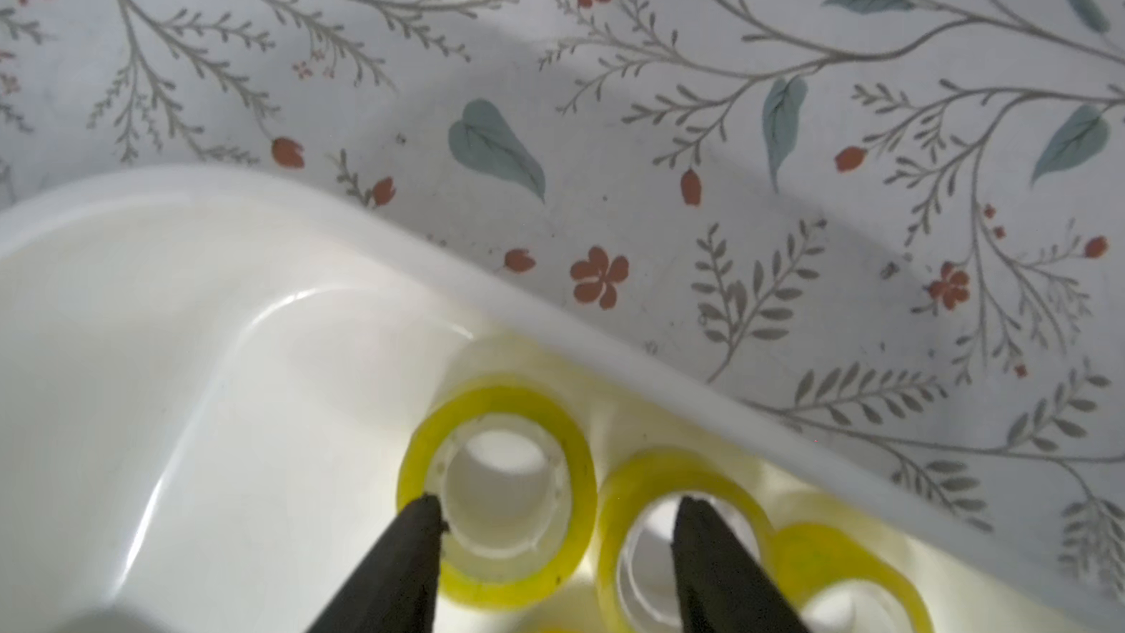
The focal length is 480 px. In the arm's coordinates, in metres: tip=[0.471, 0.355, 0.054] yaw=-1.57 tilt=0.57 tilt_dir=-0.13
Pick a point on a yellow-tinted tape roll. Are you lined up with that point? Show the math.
Yellow-tinted tape roll: pixel (505, 403)
Going straight down, the gripper lands at: (560, 483)
Gap right in the image ≈ -0.014 m
Gap up in the image ≈ 0.017 m
Image right, in the arm's axes = (cos(yaw), sin(yaw)) = (cos(-1.57), sin(-1.57)) = (0.001, -1.000)
Image up, in the arm's axes = (-sin(yaw), cos(yaw)) = (1.000, 0.001)
Move = gap right · image right + gap up · image up = -0.014 · (0.001, -1.000) + 0.017 · (1.000, 0.001) = (0.017, 0.014) m
Goal = tip + move = (0.471, 0.355) + (0.017, 0.014) = (0.488, 0.369) m
Length of the move = √(0.017² + 0.014²) = 0.022 m
Lined up (within 0.02 m)? 0.022 ≥ 0.02, so no
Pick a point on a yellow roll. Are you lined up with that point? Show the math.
Yellow roll: pixel (509, 555)
Going straight down, the gripper lands at: (560, 483)
Gap right in the image ≈ -0.012 m
Gap up in the image ≈ -0.017 m
Image right, in the arm's axes = (cos(yaw), sin(yaw)) = (cos(-1.57), sin(-1.57)) = (0.001, -1.000)
Image up, in the arm's axes = (-sin(yaw), cos(yaw)) = (1.000, 0.001)
Move = gap right · image right + gap up · image up = -0.012 · (0.001, -1.000) + (-0.017) · (1.000, 0.001) = (-0.017, 0.012) m
Goal = tip + move = (0.471, 0.355) + (-0.017, 0.012) = (0.454, 0.367) m
Length of the move = √((-0.017)² + 0.012²) = 0.021 m
Lined up (within 0.02 m)? 0.021 ≥ 0.02, so no
